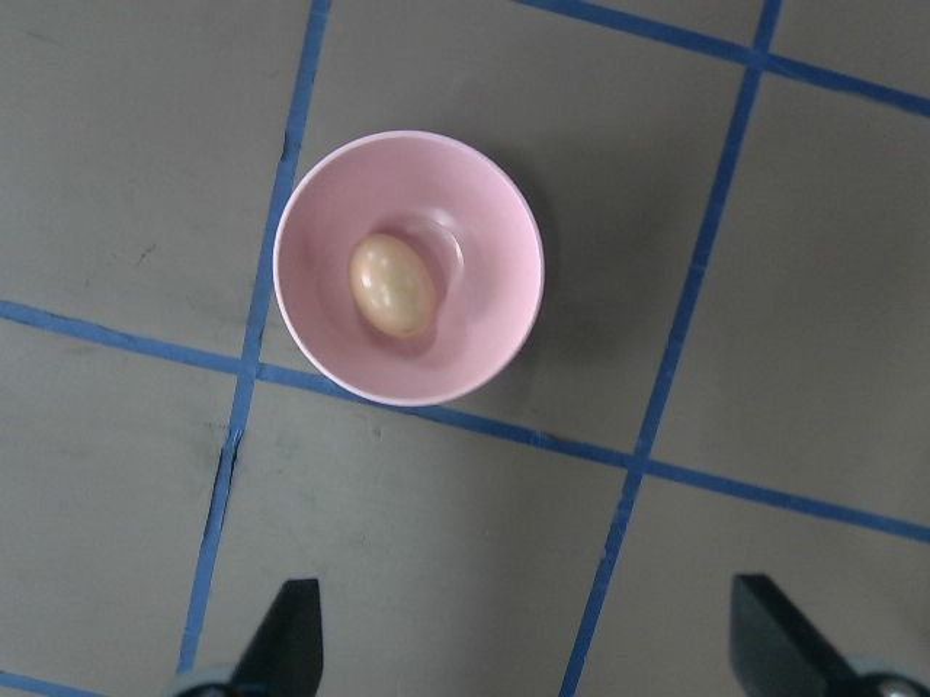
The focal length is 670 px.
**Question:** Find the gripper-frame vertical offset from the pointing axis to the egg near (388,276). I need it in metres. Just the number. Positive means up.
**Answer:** 0.076

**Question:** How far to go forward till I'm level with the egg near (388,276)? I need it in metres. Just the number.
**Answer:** 0.210

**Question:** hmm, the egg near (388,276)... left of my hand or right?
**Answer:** left

